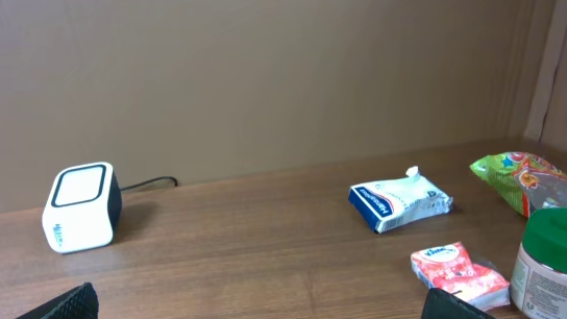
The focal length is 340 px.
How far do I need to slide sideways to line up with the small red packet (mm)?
176 mm right
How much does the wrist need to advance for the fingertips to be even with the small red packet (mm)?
about 187 mm
